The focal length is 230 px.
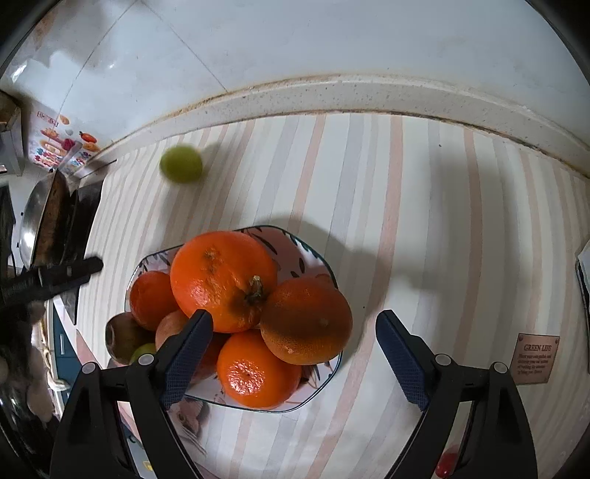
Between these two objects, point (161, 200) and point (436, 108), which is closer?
point (436, 108)

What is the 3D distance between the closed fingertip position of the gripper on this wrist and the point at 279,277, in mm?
66

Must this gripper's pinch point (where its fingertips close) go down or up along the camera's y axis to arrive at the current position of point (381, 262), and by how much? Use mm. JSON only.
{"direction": "up", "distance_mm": 26}

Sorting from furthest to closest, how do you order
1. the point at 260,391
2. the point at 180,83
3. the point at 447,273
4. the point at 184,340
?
the point at 180,83, the point at 447,273, the point at 260,391, the point at 184,340

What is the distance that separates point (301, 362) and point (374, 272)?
0.317ft

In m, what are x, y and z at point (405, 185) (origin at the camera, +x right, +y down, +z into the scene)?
(0.099, -0.058, 0.179)

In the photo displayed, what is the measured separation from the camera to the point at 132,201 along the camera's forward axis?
12.98 inches

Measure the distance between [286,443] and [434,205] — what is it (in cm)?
25.9

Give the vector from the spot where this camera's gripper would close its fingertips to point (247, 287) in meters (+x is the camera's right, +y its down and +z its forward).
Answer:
(-0.029, -0.014, 0.002)

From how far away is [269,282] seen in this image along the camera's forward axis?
13.8 cm

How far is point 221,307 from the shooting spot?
12.8 centimetres

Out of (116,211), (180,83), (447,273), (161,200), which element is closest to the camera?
(447,273)

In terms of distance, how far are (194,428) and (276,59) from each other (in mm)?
429

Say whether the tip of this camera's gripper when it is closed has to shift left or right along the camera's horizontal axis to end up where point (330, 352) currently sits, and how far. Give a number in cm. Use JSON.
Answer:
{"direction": "right", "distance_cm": 1.9}

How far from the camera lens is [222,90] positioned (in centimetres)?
22.8

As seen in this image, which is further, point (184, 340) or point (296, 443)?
point (296, 443)

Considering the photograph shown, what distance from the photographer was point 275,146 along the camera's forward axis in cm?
23.8

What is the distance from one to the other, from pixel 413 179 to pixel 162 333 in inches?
9.82

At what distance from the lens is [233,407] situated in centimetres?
15.8

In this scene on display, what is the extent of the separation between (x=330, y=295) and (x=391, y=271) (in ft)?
0.256

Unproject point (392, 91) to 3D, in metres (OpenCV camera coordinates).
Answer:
(0.099, -0.158, 0.171)

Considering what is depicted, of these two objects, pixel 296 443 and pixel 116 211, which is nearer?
pixel 296 443

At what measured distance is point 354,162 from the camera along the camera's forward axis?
0.658 feet

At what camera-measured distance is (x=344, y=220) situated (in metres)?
0.193

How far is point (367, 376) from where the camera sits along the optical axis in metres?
0.157

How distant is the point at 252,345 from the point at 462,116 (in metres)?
0.291

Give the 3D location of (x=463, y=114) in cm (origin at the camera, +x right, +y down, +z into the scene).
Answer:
(17.7, -14.2, 15.5)
